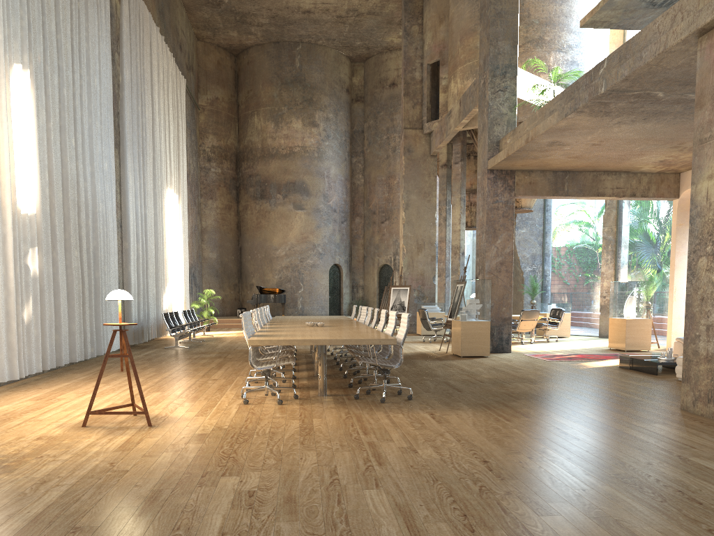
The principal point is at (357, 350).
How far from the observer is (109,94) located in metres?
12.7

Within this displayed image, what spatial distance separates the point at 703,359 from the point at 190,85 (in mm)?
22037

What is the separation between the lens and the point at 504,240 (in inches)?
510

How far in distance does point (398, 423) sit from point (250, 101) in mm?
23368

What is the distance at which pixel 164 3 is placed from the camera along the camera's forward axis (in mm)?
18883

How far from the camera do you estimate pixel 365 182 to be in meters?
27.6

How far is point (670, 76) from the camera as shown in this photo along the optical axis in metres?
7.37

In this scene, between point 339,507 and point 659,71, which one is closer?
point 339,507

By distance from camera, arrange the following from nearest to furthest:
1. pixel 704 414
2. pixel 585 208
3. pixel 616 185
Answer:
1. pixel 704 414
2. pixel 616 185
3. pixel 585 208

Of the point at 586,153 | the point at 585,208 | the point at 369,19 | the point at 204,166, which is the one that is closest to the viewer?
the point at 586,153

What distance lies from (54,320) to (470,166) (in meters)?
15.5

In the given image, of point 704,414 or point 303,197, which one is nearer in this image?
point 704,414

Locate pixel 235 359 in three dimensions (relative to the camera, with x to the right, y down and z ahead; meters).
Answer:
(-2.37, 0.16, 11.93)

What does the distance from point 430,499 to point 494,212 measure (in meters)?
10.2

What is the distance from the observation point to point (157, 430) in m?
5.61

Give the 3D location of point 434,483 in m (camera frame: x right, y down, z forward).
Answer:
(0.51, 0.87, 4.02)

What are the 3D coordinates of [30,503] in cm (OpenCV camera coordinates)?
(-193, 90, 363)

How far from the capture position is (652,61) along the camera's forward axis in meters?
6.90

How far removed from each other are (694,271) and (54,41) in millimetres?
9941

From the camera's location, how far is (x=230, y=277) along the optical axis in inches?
1053

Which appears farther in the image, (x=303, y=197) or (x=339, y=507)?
(x=303, y=197)

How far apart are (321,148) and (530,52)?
469 inches

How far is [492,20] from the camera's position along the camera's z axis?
12537 millimetres
